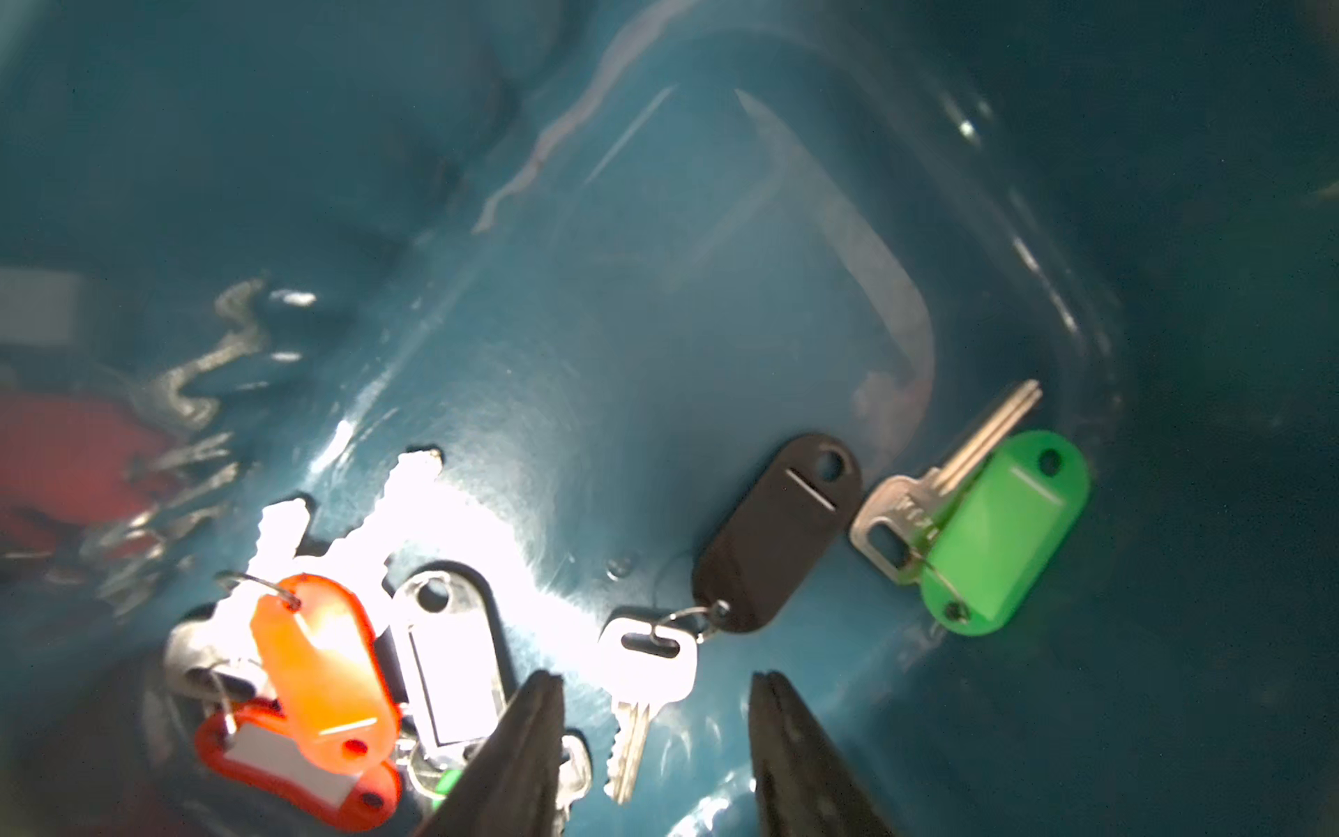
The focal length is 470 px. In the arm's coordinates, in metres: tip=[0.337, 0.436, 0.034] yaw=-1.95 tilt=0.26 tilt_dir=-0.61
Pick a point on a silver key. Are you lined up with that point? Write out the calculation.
Silver key: at (650, 667)
Going straight down, the gripper lands at: (651, 627)
Gap right in the picture ≈ 0.000 m
Gap up in the picture ≈ -0.011 m
Picture right, in the arm's axes = (cos(yaw), sin(yaw)) = (cos(-1.95), sin(-1.95)) = (-0.370, -0.929)
Picture up, in the arm's axes = (-sin(yaw), cos(yaw)) = (0.929, -0.370)
Move = gap right × picture right + gap up × picture up = 0.000 × (-0.370, -0.929) + (-0.011) × (0.929, -0.370) = (-0.010, 0.004) m
New position = tip + move = (0.337, 0.436) + (-0.010, 0.004) = (0.327, 0.440) m
Distance to move = √((-0.010)² + 0.004²) = 0.011 m
Lined up (within 0.02 m)? 0.011 < 0.02, so yes
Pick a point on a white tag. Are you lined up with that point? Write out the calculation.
White tag: at (451, 660)
Going straight down, the gripper lands at: (651, 627)
Gap right in the picture ≈ -0.047 m
Gap up in the picture ≈ -0.005 m
Picture right, in the arm's axes = (cos(yaw), sin(yaw)) = (cos(-1.95), sin(-1.95)) = (-0.370, -0.929)
Picture up, in the arm's axes = (-sin(yaw), cos(yaw)) = (0.929, -0.370)
Move = gap right × picture right + gap up × picture up = -0.047 × (-0.370, -0.929) + (-0.005) × (0.929, -0.370) = (0.013, 0.046) m
New position = tip + move = (0.337, 0.436) + (0.013, 0.046) = (0.350, 0.482) m
Distance to move = √(0.013² + 0.046²) = 0.048 m
Lined up (within 0.02 m)? 0.048 ≥ 0.02, so no
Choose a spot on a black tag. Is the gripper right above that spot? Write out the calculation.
Black tag: at (779, 531)
Going straight down, the gripper lands at: (651, 627)
Gap right in the picture ≈ 0.029 m
Gap up in the picture ≈ 0.024 m
Picture right, in the arm's axes = (cos(yaw), sin(yaw)) = (cos(-1.95), sin(-1.95)) = (-0.370, -0.929)
Picture up, in the arm's axes = (-sin(yaw), cos(yaw)) = (0.929, -0.370)
Move = gap right × picture right + gap up × picture up = 0.029 × (-0.370, -0.929) + 0.024 × (0.929, -0.370) = (0.012, -0.036) m
New position = tip + move = (0.337, 0.436) + (0.012, -0.036) = (0.349, 0.400) m
Distance to move = √(0.012² + (-0.036)²) = 0.038 m
Lined up (within 0.02 m)? 0.038 ≥ 0.02, so no
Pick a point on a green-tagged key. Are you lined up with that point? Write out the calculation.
Green-tagged key: at (1002, 535)
Going straight down, the gripper lands at: (651, 627)
Gap right in the picture ≈ 0.080 m
Gap up in the picture ≈ 0.024 m
Picture right, in the arm's axes = (cos(yaw), sin(yaw)) = (cos(-1.95), sin(-1.95)) = (-0.370, -0.929)
Picture up, in the arm's axes = (-sin(yaw), cos(yaw)) = (0.929, -0.370)
Move = gap right × picture right + gap up × picture up = 0.080 × (-0.370, -0.929) + 0.024 × (0.929, -0.370) = (-0.007, -0.083) m
New position = tip + move = (0.337, 0.436) + (-0.007, -0.083) = (0.330, 0.353) m
Distance to move = √((-0.007)² + (-0.083)²) = 0.083 m
Lined up (within 0.02 m)? 0.083 ≥ 0.02, so no
